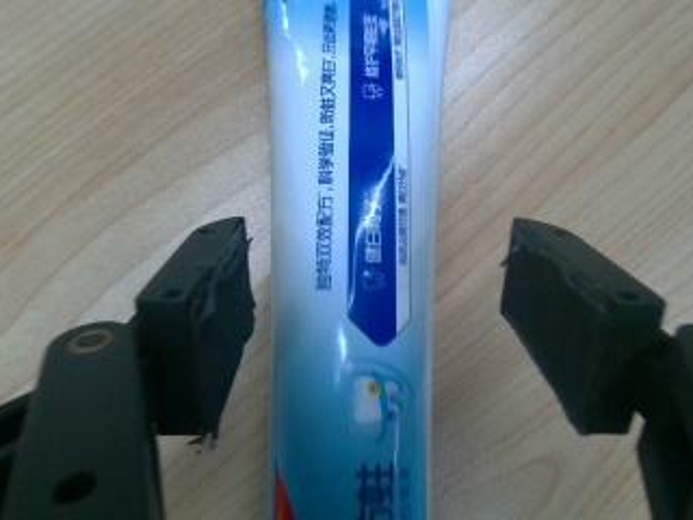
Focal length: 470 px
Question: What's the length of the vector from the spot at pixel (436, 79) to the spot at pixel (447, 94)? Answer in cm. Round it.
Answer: Just about 2 cm.

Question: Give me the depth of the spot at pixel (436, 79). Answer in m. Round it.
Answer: 0.12 m.

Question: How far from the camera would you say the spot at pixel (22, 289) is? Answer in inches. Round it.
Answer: The camera is 5 in from the spot at pixel (22, 289).

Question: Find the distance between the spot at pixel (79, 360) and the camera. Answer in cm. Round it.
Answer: Approximately 7 cm.

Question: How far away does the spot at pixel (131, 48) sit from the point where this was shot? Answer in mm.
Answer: Somewhere near 140 mm.

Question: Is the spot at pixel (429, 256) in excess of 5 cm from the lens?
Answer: yes

